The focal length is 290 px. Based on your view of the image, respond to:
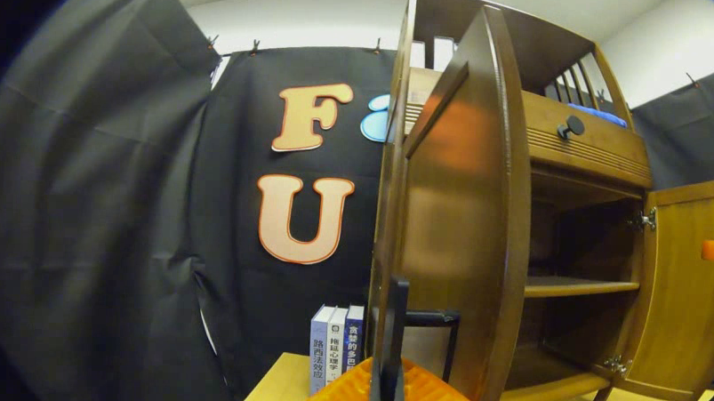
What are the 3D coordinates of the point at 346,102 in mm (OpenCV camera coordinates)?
(-33, -293, 712)

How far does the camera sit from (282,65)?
76.2 cm

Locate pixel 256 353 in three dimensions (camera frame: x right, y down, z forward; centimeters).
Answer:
(-30.2, 48.4, 66.9)

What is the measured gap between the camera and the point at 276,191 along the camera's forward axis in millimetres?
696

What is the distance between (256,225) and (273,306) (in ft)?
0.795

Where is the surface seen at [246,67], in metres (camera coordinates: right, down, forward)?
(-0.359, -0.483, 0.768)

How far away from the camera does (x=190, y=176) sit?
2.509 ft

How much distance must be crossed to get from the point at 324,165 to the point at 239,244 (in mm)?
327

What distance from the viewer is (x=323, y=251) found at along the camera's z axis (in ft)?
2.234

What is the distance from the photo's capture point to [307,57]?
2.506 feet

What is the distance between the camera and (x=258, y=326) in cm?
67.1

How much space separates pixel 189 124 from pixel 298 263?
60.7 centimetres

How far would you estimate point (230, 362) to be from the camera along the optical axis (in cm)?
67.3

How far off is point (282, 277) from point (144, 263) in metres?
0.418

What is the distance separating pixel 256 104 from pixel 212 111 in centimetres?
16.1

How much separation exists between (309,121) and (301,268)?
43.2cm

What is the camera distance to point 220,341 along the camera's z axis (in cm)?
68.0

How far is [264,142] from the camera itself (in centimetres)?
73.1

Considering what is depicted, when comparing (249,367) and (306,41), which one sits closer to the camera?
(249,367)
